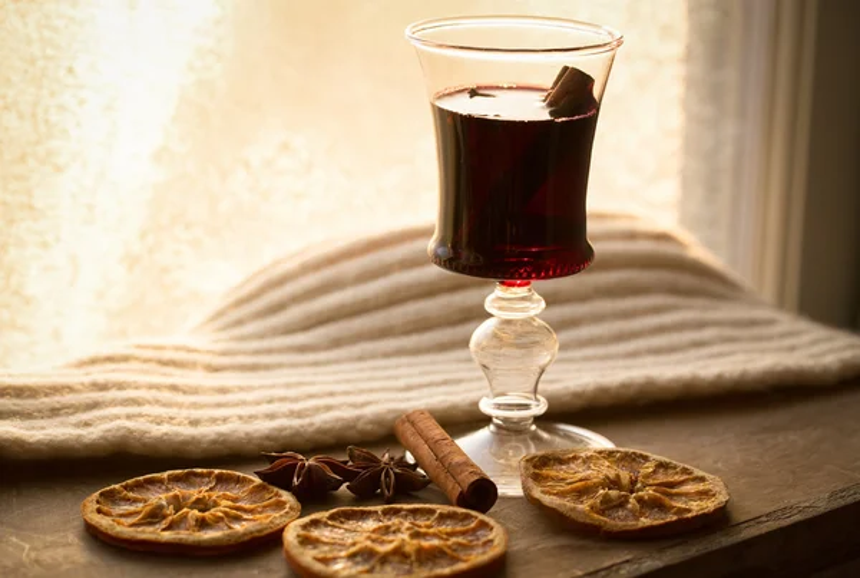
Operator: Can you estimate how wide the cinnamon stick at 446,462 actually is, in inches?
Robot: Something like 0.5 in.
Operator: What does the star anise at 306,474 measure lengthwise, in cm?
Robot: About 3.3 cm.
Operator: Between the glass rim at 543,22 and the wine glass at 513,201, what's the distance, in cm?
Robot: 7.2 cm
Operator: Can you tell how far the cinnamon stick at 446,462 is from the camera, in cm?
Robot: About 61.1 cm from the camera.
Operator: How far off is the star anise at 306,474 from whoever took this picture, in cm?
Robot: About 60.9 cm from the camera.
